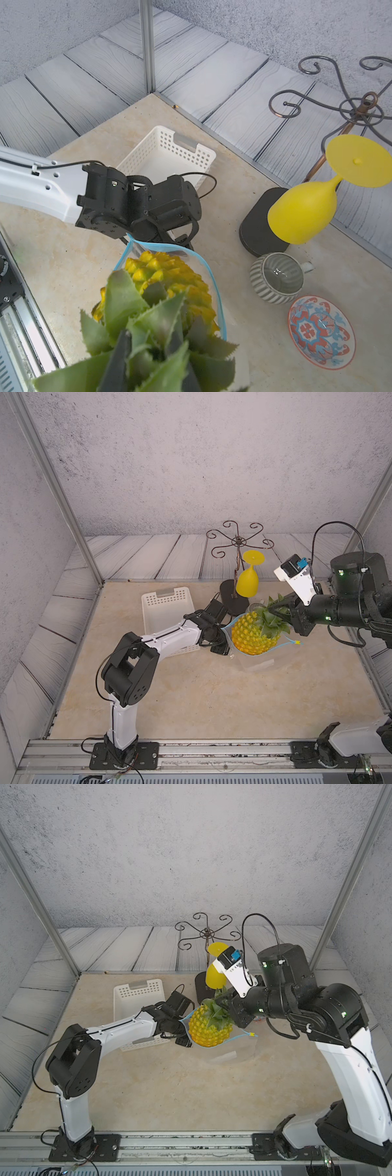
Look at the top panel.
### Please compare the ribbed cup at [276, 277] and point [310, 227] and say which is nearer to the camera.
Point [310, 227].

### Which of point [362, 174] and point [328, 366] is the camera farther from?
Point [328, 366].

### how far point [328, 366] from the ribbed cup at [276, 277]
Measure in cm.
15.7 cm.

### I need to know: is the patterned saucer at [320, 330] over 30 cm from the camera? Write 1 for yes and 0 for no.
1

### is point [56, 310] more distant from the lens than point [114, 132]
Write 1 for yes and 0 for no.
0

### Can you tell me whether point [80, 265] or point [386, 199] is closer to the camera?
Point [80, 265].

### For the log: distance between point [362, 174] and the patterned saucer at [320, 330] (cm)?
31.9 cm.

